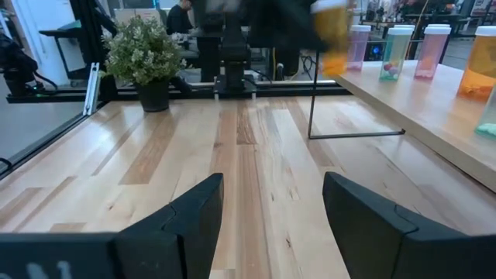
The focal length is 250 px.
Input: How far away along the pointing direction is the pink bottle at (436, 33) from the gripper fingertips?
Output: Something like 24.7 centimetres.
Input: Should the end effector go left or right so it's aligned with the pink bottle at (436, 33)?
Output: I'm going with right.
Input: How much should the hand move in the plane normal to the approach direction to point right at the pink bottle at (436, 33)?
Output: Shift 22.4 centimetres to the right and 7.2 centimetres up.
